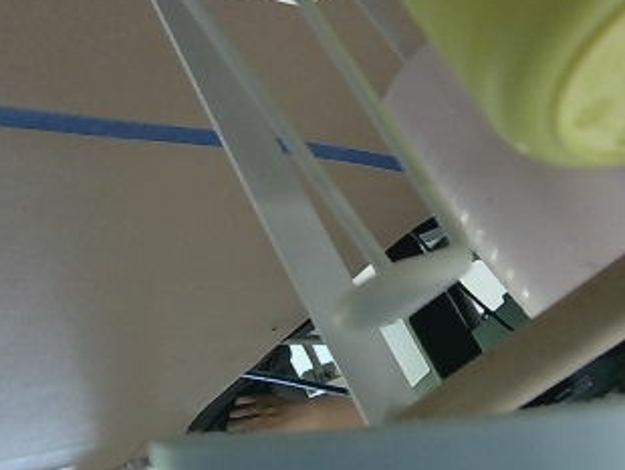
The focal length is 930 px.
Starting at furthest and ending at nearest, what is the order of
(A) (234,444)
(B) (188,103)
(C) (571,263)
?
(B) (188,103) > (C) (571,263) > (A) (234,444)

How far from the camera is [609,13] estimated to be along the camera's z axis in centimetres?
9.6

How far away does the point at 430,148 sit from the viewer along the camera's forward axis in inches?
10.14

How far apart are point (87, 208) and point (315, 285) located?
0.20 metres

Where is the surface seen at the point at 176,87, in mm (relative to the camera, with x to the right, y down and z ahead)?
(-51, -56, 351)

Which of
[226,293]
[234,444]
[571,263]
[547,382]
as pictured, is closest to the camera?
[234,444]

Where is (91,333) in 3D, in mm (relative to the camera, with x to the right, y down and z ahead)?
(-120, 54, 515)

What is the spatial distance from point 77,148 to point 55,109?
0.092 feet

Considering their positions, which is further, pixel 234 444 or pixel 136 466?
pixel 136 466

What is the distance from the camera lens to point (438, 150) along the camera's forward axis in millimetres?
256

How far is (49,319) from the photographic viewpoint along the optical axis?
47.5cm

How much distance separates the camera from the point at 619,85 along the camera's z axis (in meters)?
0.11

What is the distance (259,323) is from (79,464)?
201 mm

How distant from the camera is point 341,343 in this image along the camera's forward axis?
8.73 inches

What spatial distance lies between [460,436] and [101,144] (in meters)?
0.30

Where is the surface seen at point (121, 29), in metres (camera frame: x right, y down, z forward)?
(-0.064, -0.069, 0.310)

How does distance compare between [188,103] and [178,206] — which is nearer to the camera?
[188,103]

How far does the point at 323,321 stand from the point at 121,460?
566 mm

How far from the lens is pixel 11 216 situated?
38.0 centimetres

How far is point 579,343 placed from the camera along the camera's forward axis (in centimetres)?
18.2

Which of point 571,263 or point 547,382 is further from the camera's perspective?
point 571,263

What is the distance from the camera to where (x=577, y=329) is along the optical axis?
0.594 ft

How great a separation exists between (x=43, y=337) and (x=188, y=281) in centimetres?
8.0
